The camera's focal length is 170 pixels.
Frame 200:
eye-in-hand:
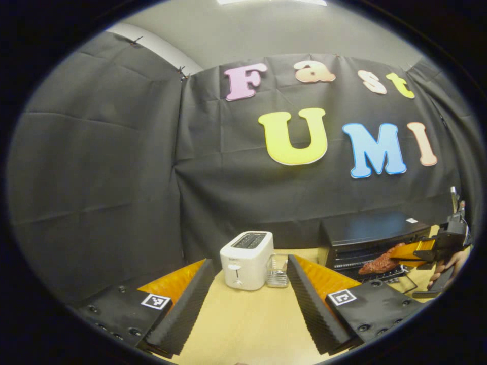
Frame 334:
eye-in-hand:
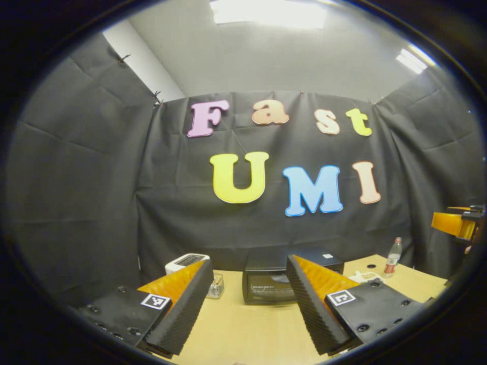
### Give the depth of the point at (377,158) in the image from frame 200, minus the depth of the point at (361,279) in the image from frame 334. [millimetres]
147

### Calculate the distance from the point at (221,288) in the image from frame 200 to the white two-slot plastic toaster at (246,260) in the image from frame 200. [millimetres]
211

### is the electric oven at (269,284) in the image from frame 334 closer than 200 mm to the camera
No.

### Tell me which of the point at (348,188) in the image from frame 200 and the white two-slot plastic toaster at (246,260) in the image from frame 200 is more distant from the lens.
point at (348,188) in the image from frame 200

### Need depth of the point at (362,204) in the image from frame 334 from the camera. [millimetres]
836

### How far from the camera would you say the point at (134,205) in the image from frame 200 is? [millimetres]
602

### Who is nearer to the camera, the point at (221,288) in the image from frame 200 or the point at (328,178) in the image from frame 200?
point at (221,288) in the image from frame 200

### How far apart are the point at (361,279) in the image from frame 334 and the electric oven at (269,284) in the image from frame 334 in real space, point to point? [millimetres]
480

